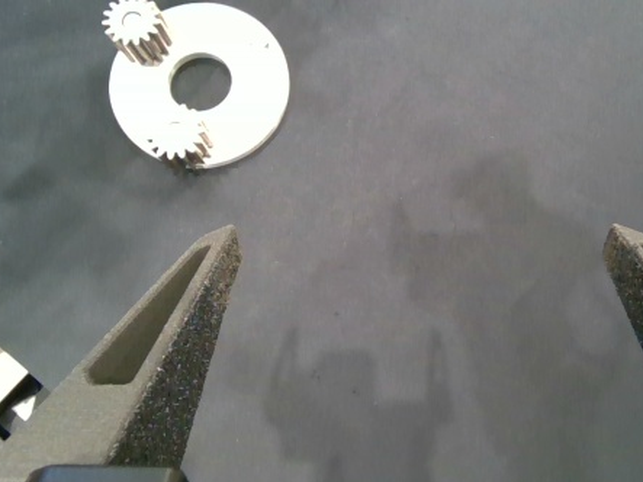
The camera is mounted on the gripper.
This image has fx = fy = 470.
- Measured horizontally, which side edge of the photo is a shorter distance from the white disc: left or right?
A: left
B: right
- A: left
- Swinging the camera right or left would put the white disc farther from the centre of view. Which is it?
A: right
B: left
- A: right
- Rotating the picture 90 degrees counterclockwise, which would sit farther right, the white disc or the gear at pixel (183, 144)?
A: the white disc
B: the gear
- B: the gear
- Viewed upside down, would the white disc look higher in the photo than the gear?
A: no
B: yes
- A: no
